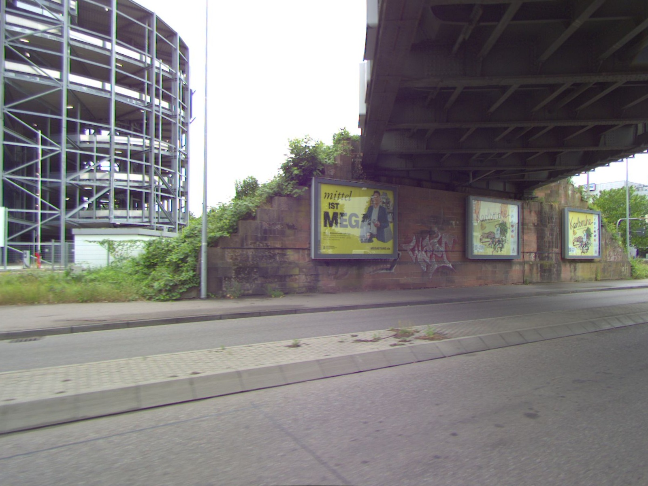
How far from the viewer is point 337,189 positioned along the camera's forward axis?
48.3ft

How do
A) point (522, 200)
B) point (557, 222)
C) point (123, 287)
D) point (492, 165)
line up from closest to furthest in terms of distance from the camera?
1. point (123, 287)
2. point (492, 165)
3. point (522, 200)
4. point (557, 222)

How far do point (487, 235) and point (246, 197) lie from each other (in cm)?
1191

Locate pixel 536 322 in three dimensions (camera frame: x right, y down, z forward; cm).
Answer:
(405, 147, 766)

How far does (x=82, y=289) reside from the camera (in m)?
11.2

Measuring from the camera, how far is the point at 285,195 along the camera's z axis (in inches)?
557

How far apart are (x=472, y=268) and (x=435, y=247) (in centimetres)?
254

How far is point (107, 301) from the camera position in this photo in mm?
11178

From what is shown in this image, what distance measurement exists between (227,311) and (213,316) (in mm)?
525

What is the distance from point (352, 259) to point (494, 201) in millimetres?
8811

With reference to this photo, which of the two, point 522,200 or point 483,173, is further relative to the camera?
point 522,200

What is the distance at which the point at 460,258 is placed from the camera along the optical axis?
1867 centimetres

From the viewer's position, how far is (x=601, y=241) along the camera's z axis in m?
25.9

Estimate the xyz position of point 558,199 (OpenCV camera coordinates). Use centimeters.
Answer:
(1354, -239, 2334)

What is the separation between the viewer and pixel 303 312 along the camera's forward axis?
10.5 metres

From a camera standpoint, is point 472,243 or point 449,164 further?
point 472,243

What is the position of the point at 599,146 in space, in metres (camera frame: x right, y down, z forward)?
(9.32, -3.15, 13.71)

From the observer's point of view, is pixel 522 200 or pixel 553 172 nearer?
pixel 553 172

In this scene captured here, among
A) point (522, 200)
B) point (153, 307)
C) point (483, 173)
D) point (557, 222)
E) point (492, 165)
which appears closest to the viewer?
point (153, 307)

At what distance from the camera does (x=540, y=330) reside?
7.28 meters

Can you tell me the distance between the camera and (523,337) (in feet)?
22.4

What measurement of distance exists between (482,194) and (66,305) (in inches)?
696

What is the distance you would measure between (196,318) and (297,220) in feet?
19.3
